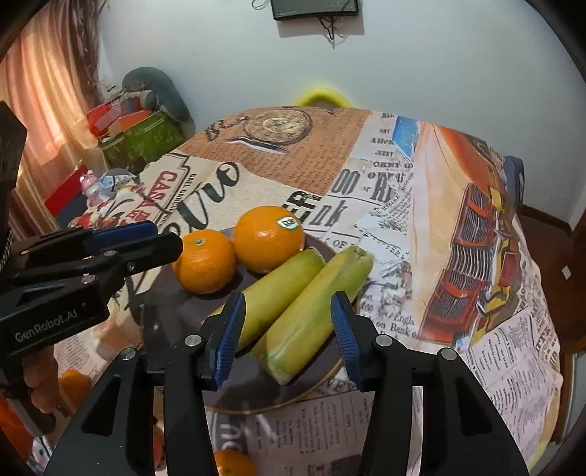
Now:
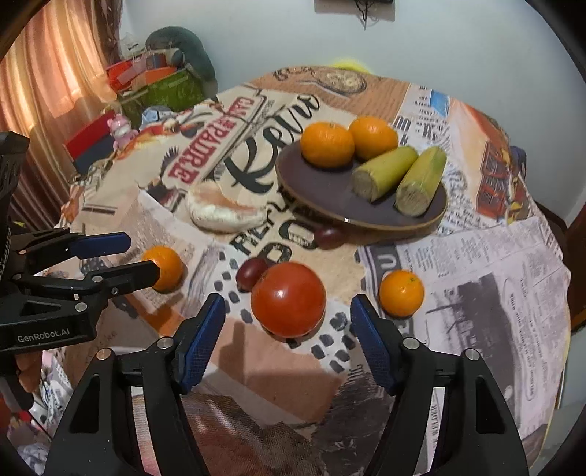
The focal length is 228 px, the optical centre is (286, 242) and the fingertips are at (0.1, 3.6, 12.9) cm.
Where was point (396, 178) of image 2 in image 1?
[263, 325]
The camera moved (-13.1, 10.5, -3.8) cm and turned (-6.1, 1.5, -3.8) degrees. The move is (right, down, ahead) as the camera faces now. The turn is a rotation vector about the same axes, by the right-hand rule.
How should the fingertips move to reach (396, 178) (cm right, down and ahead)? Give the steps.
Same point in image 1: (263, 325)
Lens distortion: too large to triangulate
Depth ≈ 19.7 cm
Right of the camera ≈ 10.8 cm
Down from the camera ≈ -6.3 cm
From the fingertips = (right, down, depth) - fingertips = (10.8, -6.3, 19.7) - (0.1, 3.6, 12.9) = (10.7, -9.9, 6.8) cm
Between the fingers? no
